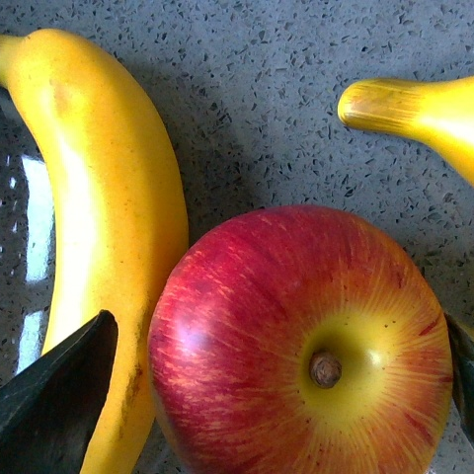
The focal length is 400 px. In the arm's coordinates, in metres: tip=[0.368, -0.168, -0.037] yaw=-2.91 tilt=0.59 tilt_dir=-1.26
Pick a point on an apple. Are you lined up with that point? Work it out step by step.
Apple: at (248, 297)
Going straight down, the gripper lands at: (272, 325)
Gap right in the image ≈ -0.005 m
Gap up in the image ≈ 0.009 m
Image right, in the arm's axes = (cos(yaw), sin(yaw)) = (cos(-2.91), sin(-2.91)) = (-0.973, -0.230)
Image up, in the arm's axes = (-sin(yaw), cos(yaw)) = (0.230, -0.973)
Move = gap right × image right + gap up × image up = -0.005 × (-0.973, -0.230) + 0.009 × (0.230, -0.973) = (0.007, -0.008) m
Target = tip + move = (0.368, -0.168) + (0.007, -0.008) = (0.375, -0.176) m
Distance to move = √(0.007² + (-0.008)²) = 0.011 m
Lined up (within 0.02 m)? 0.011 < 0.02, so yes
